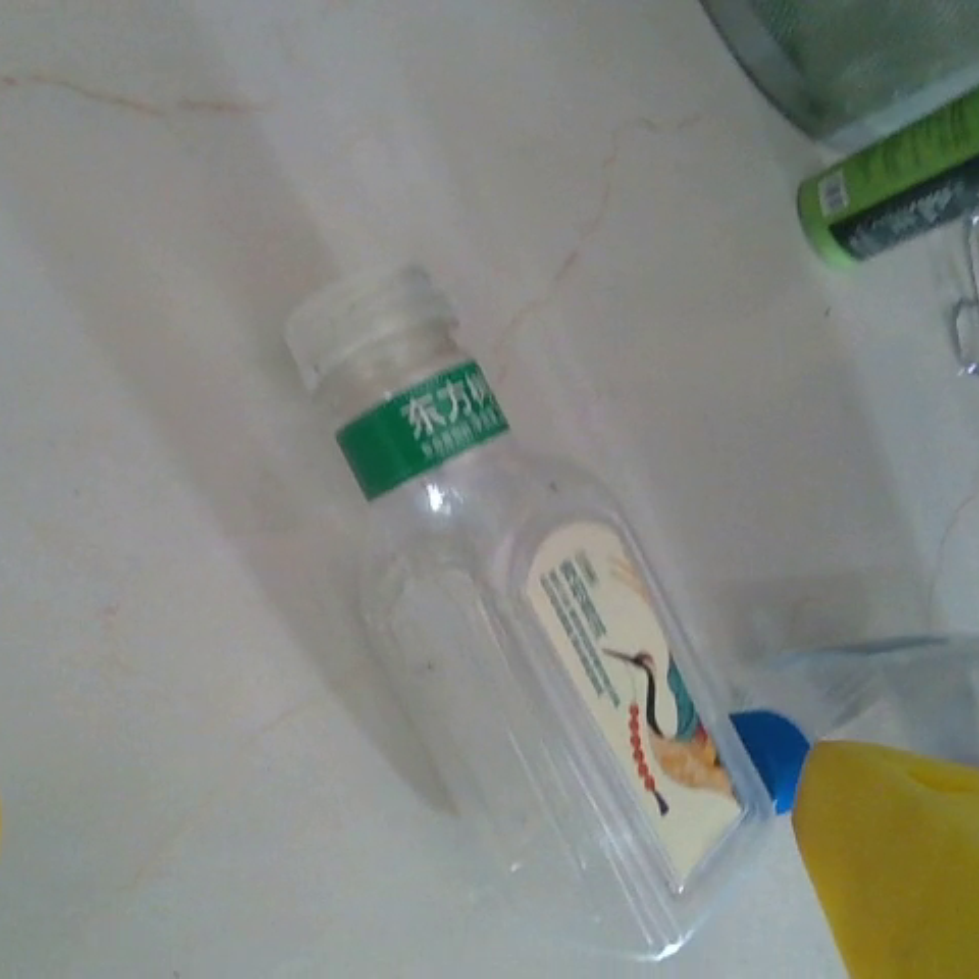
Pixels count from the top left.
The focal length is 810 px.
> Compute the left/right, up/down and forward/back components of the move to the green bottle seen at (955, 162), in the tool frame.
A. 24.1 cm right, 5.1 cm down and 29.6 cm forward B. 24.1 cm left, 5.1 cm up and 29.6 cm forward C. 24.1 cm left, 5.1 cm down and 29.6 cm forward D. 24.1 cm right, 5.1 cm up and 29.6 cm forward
D.
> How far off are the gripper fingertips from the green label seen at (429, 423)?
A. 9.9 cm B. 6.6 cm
A.
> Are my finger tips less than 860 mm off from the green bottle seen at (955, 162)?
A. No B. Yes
B.
